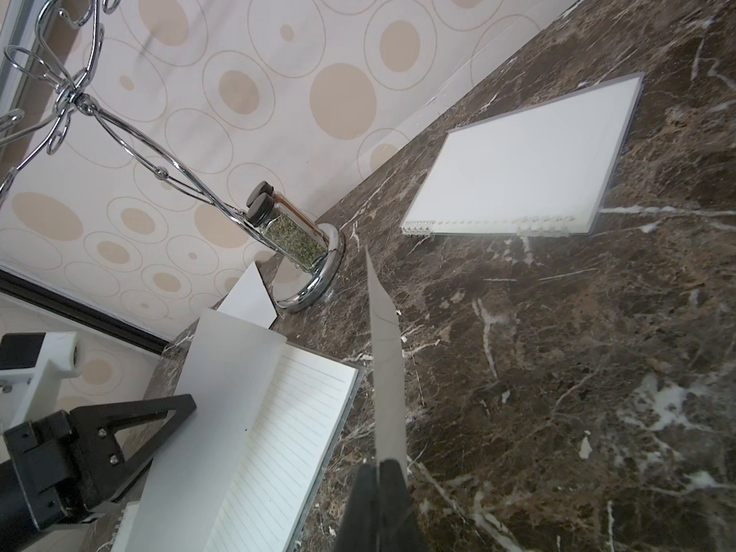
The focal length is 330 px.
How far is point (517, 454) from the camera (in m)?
0.210
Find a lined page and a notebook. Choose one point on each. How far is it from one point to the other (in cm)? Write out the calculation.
Lined page: at (310, 388), depth ≈ 37.8 cm
Notebook: at (522, 170), depth ≈ 31.8 cm
Difference in the image plane ≈ 30.5 cm
Depth difference = 37.8 − 31.8 = 6.0 cm
Total distance = √(difference in the image plane² + depth difference²) = √(30.5² + 6.0²) = 31.1 cm
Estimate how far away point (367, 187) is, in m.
0.536
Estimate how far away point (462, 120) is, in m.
0.446
